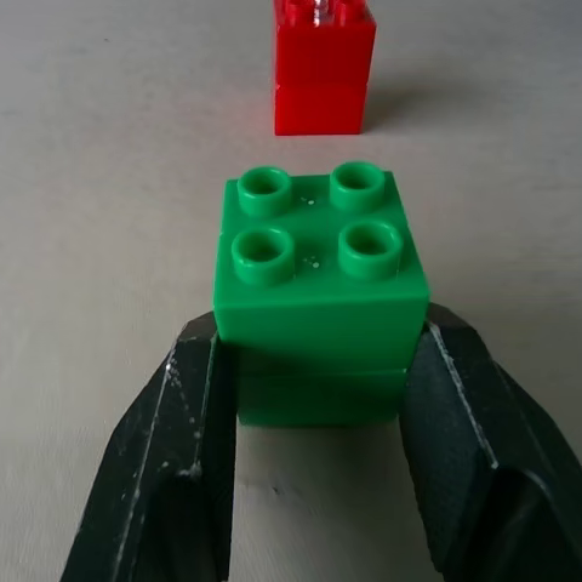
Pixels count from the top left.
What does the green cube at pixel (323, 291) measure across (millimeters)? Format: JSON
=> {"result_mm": 32}
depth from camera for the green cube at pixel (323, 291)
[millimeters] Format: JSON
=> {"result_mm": 73}
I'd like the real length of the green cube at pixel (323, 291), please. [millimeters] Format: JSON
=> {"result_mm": 46}
